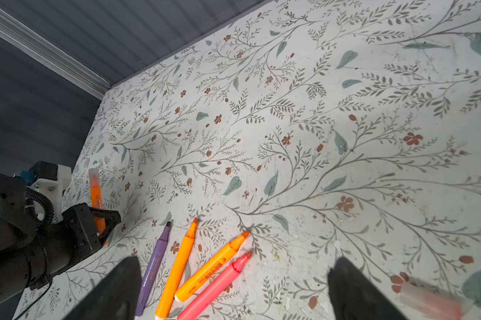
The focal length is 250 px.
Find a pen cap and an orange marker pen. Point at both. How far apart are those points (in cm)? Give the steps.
Pen cap: pixel (432, 304), depth ≈ 18.2 cm
Orange marker pen: pixel (210, 267), depth ≈ 29.8 cm
Difference in the image plane ≈ 18.0 cm
Depth difference = 29.8 − 18.2 = 11.6 cm
Distance = √(difference in the image plane² + depth difference²) = √(18.0² + 11.6²) = 21.4 cm
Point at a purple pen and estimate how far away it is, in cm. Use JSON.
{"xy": [154, 263], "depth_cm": 35.4}
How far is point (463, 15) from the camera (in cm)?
27.1
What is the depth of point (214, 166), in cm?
38.7
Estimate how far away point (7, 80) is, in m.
0.647
